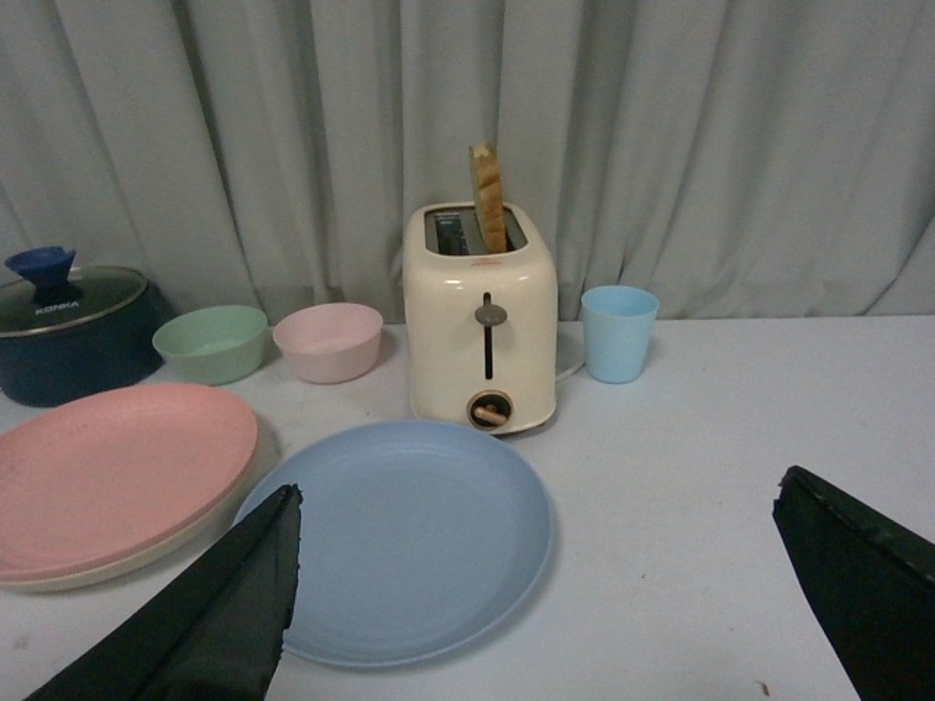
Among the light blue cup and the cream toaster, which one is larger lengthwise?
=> the cream toaster
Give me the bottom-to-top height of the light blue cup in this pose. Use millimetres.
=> roughly 83 mm
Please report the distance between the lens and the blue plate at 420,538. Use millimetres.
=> roughly 425 mm
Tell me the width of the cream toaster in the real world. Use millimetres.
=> roughly 126 mm
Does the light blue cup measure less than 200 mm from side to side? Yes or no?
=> yes
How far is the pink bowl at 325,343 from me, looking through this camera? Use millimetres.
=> roughly 684 mm
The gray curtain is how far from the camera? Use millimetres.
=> roughly 599 mm
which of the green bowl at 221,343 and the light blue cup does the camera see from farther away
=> the green bowl
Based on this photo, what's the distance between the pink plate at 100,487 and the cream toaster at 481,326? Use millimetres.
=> roughly 345 mm
